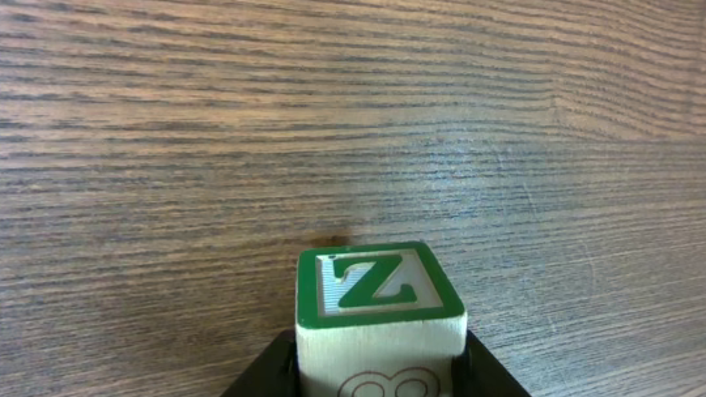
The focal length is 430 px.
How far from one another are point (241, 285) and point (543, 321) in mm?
103

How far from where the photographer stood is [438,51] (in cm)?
11.4

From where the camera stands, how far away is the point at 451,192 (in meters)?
0.121

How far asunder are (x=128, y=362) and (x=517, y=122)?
4.73 inches

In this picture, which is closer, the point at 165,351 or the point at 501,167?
the point at 165,351

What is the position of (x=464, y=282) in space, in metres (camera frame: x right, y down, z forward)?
(0.034, 0.026, 0.127)

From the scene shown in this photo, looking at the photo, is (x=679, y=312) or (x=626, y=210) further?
(x=679, y=312)

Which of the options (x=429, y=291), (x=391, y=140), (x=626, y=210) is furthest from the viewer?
(x=626, y=210)

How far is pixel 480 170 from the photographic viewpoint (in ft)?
0.408

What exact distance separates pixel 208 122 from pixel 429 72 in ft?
0.191

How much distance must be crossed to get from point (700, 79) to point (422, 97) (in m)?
0.129

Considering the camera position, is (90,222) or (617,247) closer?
(90,222)

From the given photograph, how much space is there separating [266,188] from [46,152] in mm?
43

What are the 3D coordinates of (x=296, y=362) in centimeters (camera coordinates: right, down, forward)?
(-1.2, 3.4, 8.7)

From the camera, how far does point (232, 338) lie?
103 millimetres

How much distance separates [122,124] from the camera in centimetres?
8.9

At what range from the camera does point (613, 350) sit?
0.160m

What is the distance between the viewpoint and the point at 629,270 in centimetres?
15.7

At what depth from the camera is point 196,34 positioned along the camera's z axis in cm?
9.2

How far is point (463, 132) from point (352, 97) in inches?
1.39

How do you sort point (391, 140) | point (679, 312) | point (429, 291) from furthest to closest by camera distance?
1. point (679, 312)
2. point (391, 140)
3. point (429, 291)

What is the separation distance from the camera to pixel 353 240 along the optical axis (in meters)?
0.111

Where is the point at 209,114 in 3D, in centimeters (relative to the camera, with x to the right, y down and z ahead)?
(-3.1, -1.8, 9.5)
